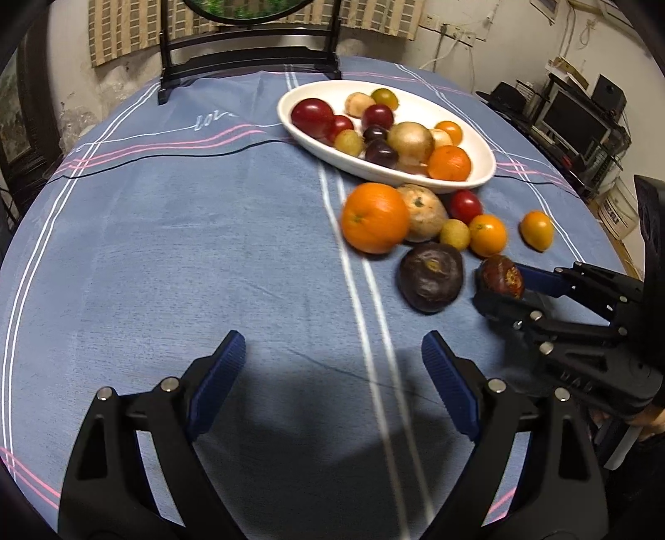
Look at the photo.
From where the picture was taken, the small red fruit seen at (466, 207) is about 18.9 centimeters away.
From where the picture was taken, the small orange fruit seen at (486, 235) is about 16.7 centimeters away.
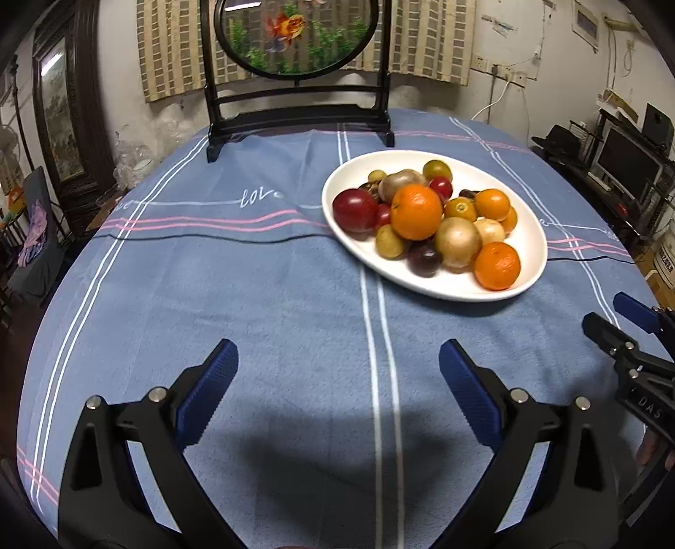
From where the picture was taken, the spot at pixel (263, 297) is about 20.8 centimeters away.
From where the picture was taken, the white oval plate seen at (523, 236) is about 24.6 centimeters away.
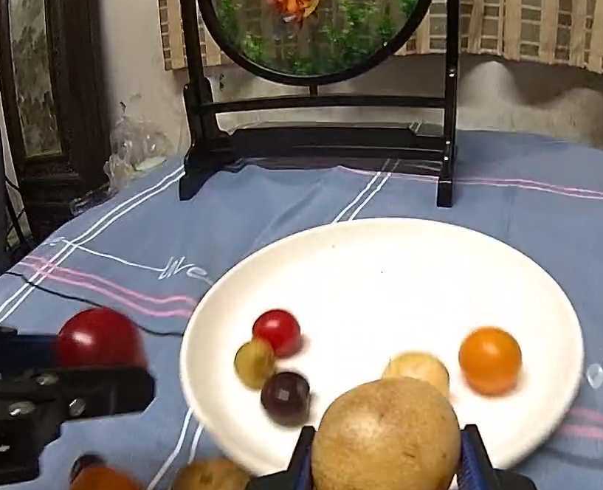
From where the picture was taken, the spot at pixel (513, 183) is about 49.0 centimeters away.
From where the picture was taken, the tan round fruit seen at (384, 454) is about 8.8 centimeters away.
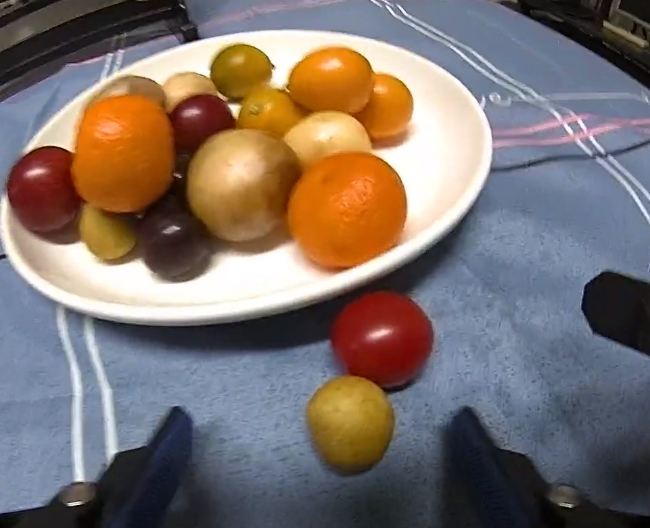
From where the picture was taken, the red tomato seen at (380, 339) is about 12.1 centimeters away.
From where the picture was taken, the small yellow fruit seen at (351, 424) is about 10.5 centimeters away.
